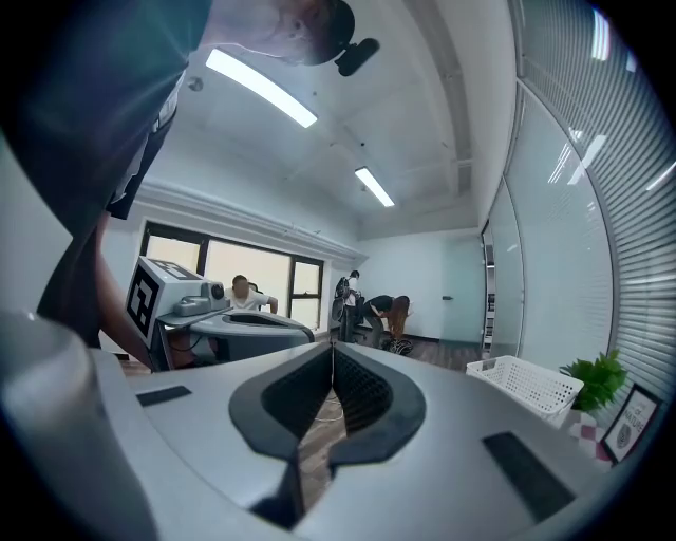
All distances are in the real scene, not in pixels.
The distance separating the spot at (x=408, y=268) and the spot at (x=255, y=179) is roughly 3.7 meters.
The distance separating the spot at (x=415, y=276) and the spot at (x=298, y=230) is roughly 2.8 meters.
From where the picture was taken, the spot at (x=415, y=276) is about 3.5 meters away.
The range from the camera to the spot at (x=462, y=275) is 2.8 meters.
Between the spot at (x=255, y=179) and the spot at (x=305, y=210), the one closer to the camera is the spot at (x=255, y=179).
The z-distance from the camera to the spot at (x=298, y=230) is 2.5 meters.
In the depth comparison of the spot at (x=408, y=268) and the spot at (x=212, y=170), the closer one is the spot at (x=212, y=170).
